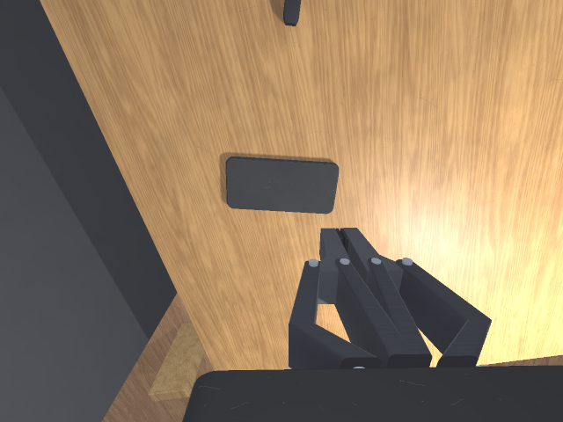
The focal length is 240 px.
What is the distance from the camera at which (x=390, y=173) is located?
33.1cm

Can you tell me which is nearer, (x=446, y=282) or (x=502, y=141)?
(x=502, y=141)

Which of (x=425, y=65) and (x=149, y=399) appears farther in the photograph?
(x=149, y=399)

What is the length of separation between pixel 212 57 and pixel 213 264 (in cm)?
28.9

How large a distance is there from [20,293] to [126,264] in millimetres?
263

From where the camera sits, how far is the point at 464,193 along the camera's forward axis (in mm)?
341

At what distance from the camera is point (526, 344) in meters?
0.454

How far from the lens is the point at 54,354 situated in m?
0.473

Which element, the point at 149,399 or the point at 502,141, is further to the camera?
the point at 149,399

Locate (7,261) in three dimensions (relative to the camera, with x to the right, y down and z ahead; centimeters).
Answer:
(-48.9, 9.0, 42.8)

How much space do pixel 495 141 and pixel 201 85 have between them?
15.08 inches

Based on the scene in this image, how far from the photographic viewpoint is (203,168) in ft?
1.081

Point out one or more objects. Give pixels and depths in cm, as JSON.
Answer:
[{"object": "plug", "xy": [291, 12], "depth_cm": 25.2}, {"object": "phone", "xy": [281, 185], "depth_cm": 32.9}]

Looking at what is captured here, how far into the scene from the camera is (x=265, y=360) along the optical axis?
18.71 inches

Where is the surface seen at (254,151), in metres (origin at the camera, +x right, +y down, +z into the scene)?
(-0.036, -0.079, 0.320)

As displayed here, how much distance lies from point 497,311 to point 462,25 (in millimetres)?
452

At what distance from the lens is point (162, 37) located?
0.272 m

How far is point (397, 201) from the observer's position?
13.63 inches
